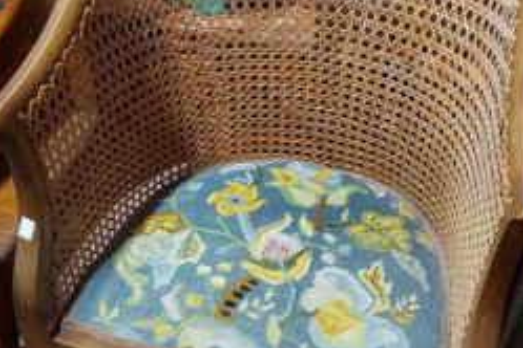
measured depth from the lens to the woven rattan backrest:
1.36 m
